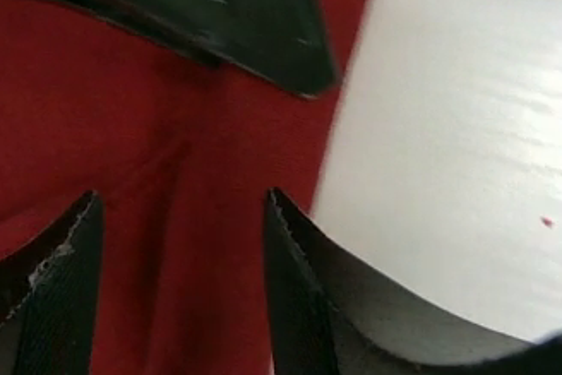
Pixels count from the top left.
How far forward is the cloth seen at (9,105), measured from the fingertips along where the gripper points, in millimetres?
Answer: roughly 91 mm
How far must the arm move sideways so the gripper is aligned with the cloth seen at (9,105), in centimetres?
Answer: left: 6.6 cm
